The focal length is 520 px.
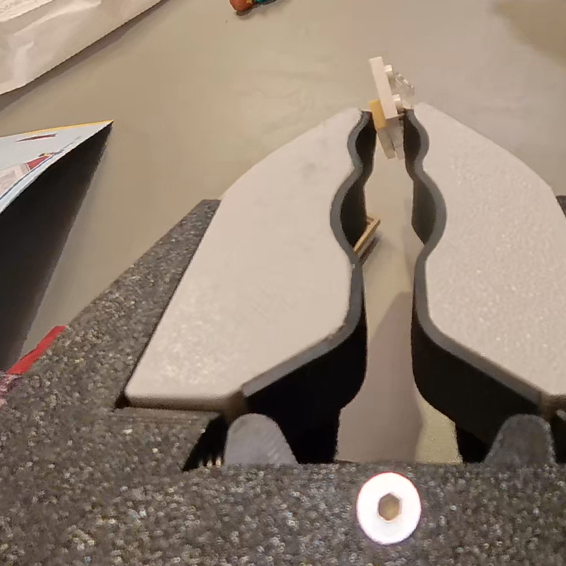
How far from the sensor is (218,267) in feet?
0.284

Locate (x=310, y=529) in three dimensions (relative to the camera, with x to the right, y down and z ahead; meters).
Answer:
(0.004, 0.021, 0.056)

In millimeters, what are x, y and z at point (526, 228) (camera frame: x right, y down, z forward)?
(41, -9, 82)

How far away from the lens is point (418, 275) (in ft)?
0.259

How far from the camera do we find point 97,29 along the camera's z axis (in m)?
0.315

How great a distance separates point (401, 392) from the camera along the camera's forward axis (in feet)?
0.597

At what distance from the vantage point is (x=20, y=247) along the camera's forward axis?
26.7cm

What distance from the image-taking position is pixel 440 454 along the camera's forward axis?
0.562 ft

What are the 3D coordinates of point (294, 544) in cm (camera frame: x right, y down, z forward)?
(0.2, 2.2, 5.5)

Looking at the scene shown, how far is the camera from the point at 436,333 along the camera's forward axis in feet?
0.236

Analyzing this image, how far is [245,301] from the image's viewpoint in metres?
0.081

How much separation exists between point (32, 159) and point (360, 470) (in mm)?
245

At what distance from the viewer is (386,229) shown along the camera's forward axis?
20.8 centimetres
